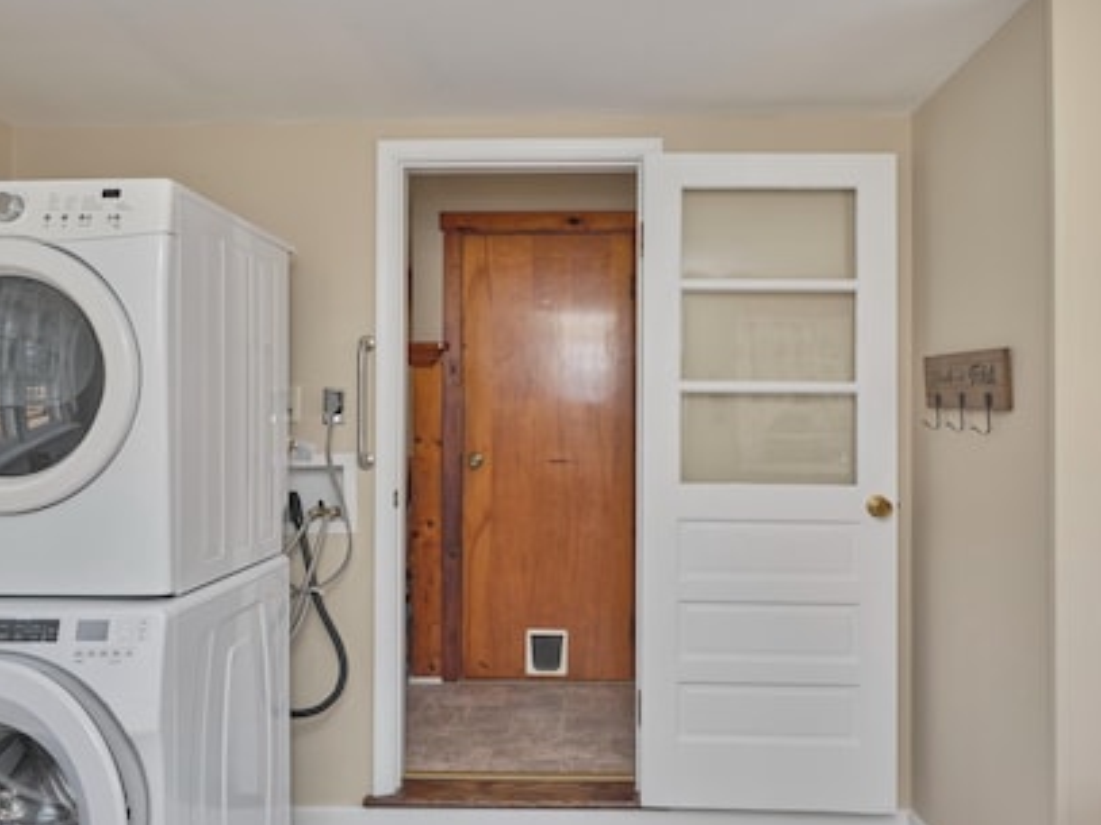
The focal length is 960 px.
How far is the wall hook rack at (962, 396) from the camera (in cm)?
242.9
